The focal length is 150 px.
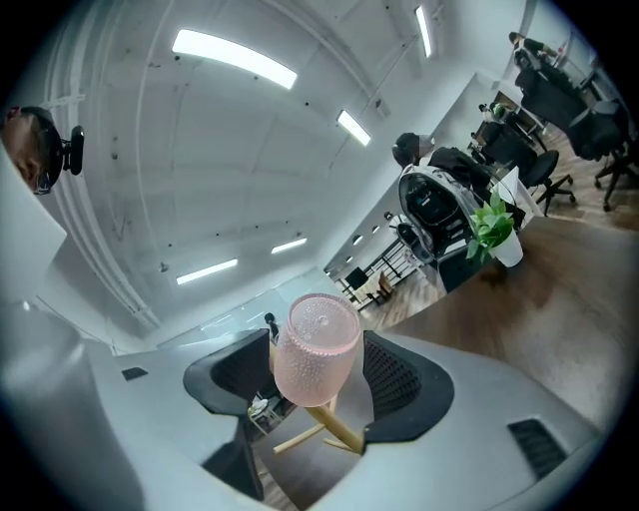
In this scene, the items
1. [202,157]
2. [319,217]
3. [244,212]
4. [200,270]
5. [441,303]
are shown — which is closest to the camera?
[441,303]

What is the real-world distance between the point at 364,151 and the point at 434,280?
380.7 centimetres

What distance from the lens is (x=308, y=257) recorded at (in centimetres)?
571.8

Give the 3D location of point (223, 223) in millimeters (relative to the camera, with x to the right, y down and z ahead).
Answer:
(-2046, -741, 2976)

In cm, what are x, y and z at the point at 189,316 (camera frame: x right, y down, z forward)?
(-303.1, 143.4, 283.6)

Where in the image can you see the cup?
(315,353)

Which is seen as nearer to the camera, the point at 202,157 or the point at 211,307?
the point at 202,157

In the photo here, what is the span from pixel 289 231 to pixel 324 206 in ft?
4.862

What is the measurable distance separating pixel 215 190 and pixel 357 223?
3.878m

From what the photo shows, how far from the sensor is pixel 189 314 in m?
2.859

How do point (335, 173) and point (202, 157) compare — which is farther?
point (335, 173)

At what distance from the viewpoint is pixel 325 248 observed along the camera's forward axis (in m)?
5.580

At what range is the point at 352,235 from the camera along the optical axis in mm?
4950

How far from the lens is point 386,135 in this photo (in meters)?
3.225

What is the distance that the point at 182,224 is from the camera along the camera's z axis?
7.476 ft

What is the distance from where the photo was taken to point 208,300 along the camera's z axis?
3.290 metres

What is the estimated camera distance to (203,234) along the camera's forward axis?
278.0 centimetres

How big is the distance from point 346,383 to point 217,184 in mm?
3175
